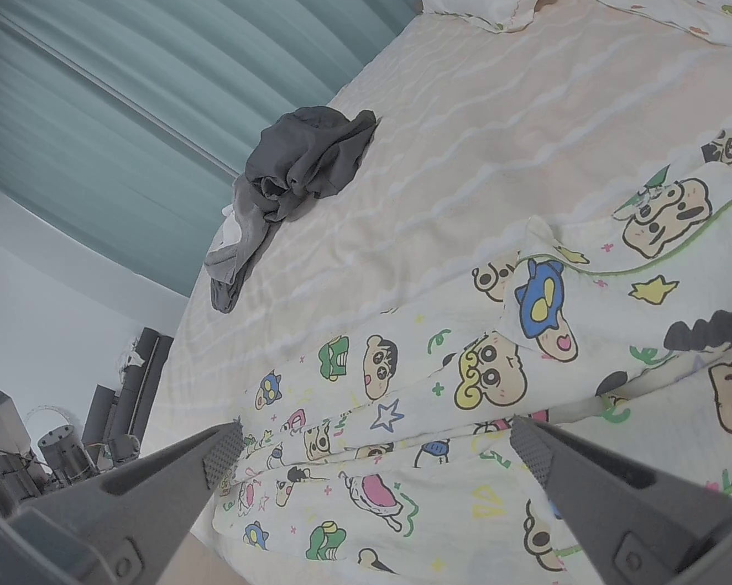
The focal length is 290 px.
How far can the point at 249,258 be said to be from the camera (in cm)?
65.3

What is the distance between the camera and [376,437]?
19.1 cm

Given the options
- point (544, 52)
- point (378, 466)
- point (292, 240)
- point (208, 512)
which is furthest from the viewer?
point (292, 240)

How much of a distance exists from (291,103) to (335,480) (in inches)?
62.86

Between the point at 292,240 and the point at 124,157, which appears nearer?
the point at 292,240

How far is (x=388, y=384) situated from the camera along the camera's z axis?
0.702ft

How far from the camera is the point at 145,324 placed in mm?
2210

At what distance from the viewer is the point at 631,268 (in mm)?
110

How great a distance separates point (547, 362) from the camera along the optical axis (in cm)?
12.6

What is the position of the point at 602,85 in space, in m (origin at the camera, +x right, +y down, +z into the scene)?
(0.221, -0.192, 0.179)

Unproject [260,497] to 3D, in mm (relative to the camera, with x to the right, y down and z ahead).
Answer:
(-112, 218, 256)

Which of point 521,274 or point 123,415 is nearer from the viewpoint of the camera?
point 521,274

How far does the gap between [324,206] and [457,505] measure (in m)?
0.48

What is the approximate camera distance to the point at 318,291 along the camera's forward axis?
1.215 ft

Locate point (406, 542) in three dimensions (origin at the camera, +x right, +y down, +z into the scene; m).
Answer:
(0.024, 0.153, 0.142)

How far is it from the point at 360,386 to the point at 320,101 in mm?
1500

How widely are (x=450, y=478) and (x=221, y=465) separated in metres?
0.12

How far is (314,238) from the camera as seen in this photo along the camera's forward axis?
1.536 feet

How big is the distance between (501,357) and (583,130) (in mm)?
208

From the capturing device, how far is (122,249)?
2.02 meters

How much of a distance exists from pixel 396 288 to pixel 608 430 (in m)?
0.20

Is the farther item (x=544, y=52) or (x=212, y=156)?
(x=212, y=156)

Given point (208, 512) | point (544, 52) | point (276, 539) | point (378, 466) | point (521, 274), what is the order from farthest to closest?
point (208, 512)
point (544, 52)
point (276, 539)
point (378, 466)
point (521, 274)
